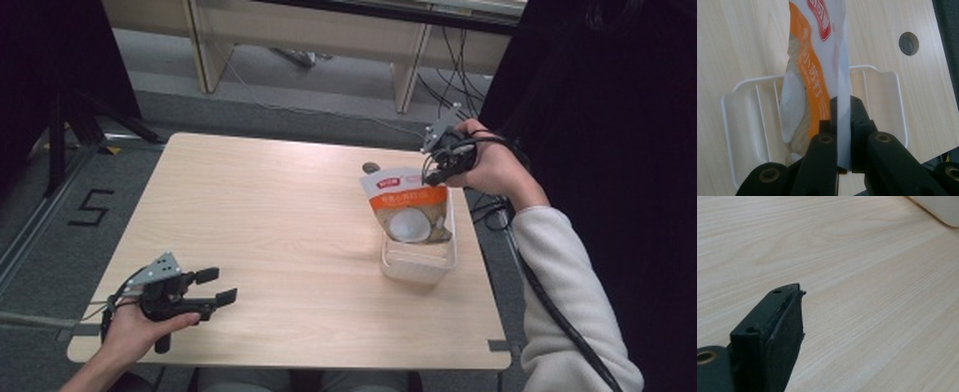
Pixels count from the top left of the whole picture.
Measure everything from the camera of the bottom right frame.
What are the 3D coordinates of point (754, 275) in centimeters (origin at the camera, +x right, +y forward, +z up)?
(-5.8, 22.1, 1.5)

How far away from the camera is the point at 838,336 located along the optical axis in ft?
0.637

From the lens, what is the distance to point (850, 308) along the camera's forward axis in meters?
0.215

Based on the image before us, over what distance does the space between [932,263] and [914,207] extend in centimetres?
14.1

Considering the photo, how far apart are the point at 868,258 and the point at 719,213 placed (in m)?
0.153

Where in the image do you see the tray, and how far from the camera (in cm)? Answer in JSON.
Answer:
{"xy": [952, 198], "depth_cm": 33.4}

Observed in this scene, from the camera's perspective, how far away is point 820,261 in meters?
0.251

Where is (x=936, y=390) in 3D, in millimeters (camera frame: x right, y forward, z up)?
(75, 177, -67)

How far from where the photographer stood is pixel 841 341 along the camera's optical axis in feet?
0.629

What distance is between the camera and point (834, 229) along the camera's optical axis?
0.968 feet

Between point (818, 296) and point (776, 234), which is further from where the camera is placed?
point (776, 234)

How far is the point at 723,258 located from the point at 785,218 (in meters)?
0.090

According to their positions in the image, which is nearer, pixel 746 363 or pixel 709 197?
pixel 746 363

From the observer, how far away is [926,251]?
304 millimetres

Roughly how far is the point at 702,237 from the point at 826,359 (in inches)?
6.05

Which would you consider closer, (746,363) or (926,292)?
(746,363)

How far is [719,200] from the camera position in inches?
11.30

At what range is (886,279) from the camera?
0.251 m
